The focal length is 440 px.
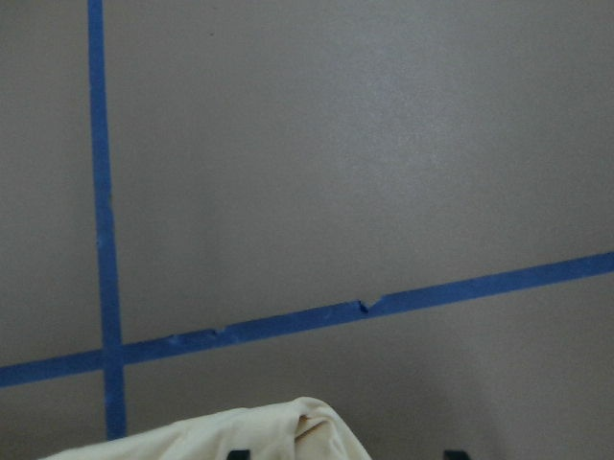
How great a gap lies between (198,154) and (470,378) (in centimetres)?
18.5

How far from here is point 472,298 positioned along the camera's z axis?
0.720 feet

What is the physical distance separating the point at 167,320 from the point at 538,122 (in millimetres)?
227

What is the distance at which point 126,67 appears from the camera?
10.87 inches

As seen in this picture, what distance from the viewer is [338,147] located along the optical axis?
0.25 metres

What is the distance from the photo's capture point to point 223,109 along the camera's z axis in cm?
26.2

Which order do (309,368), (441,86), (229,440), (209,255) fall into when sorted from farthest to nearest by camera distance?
(441,86) > (209,255) > (309,368) > (229,440)

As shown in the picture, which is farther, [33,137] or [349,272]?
[33,137]

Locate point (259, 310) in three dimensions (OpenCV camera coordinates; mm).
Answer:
(-25, 41, 224)

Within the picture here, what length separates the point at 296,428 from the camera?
0.19m

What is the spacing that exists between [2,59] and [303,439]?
0.965 feet

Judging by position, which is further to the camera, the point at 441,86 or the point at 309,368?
the point at 441,86

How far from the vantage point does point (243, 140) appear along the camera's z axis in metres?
0.26

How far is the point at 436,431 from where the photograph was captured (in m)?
0.20

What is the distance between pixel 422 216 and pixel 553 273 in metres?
0.07

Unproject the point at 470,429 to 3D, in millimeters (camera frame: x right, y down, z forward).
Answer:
(74, 92, 201)

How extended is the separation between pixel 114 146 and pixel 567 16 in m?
0.28

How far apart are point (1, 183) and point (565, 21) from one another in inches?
13.69

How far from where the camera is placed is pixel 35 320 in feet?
0.75

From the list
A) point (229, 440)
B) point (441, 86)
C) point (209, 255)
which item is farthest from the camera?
point (441, 86)

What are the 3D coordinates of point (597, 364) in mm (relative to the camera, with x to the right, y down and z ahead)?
(135, 64, 207)

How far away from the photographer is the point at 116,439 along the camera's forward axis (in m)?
0.21

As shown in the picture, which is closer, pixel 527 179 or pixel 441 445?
pixel 441 445
